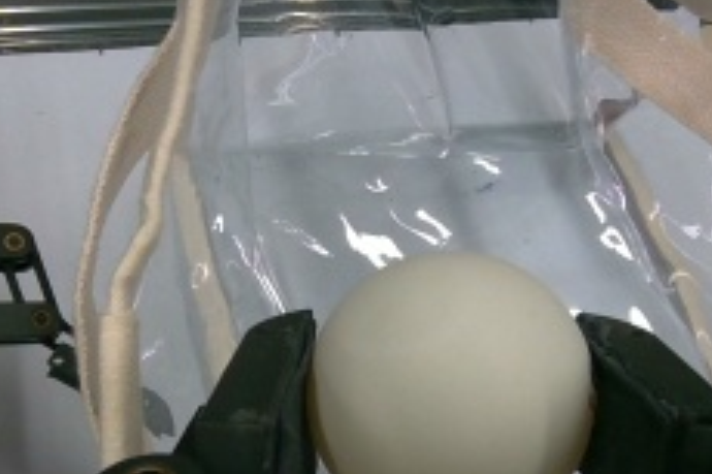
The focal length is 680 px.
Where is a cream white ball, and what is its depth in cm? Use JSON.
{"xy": [447, 391], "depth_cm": 8.0}
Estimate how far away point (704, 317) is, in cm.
35.3
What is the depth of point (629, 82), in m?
0.258
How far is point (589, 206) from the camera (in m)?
0.370
